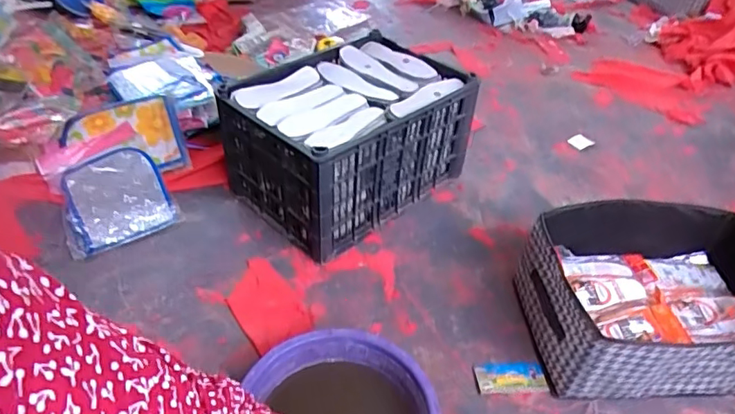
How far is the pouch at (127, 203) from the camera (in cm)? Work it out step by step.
Edge pixels: (67, 244), (174, 203)
Physical size ≈ 27.3 cm
Size in the image = sqrt((174 - 67)^2 + (244 - 203)^2) = 115 px
Focal length ≈ 530 px
Distance from the camera = focal length * physical size / size in the image = 530 * 27.3 / 115 = 125.8 cm
